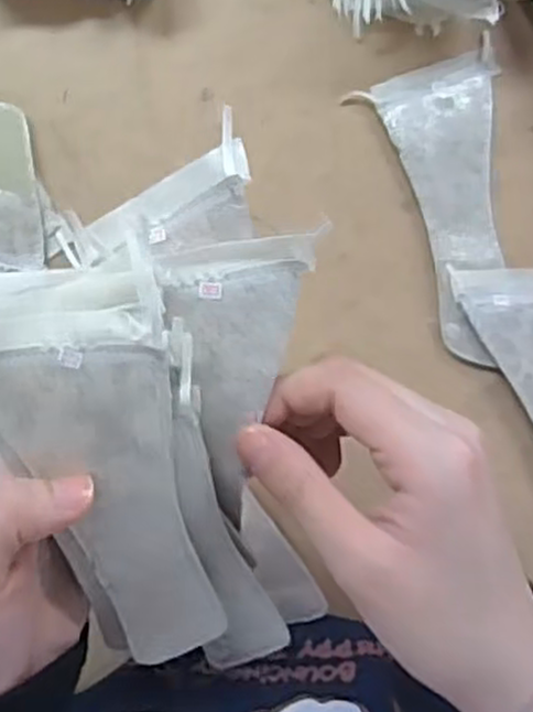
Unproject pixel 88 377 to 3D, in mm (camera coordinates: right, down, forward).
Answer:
(-57, 6, 259)

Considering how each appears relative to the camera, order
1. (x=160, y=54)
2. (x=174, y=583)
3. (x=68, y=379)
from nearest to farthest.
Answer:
(x=68, y=379), (x=174, y=583), (x=160, y=54)

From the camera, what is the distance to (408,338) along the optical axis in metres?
0.431

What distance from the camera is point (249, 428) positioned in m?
0.289

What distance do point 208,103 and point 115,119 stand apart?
51mm

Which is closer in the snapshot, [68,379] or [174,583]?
[68,379]

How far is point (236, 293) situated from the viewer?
0.273 metres

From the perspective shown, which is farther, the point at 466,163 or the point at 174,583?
the point at 466,163

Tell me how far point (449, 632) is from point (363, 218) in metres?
0.211

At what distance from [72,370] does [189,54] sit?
0.758 feet

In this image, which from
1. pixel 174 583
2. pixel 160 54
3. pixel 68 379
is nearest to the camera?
pixel 68 379

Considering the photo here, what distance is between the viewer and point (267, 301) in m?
0.274

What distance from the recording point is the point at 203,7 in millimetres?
415

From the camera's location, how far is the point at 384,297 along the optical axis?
0.429m

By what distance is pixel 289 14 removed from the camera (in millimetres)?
418

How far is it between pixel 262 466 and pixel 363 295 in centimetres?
16.6

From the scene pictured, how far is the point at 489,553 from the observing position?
0.930 feet

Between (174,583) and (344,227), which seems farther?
(344,227)

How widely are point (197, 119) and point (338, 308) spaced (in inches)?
4.84

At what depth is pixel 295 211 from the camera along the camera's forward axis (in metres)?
0.426

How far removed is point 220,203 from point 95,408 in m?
0.080

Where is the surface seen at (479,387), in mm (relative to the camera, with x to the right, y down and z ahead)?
(104, 12, 432)

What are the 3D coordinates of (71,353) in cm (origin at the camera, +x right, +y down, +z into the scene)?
(-6.2, -0.2, 25.6)
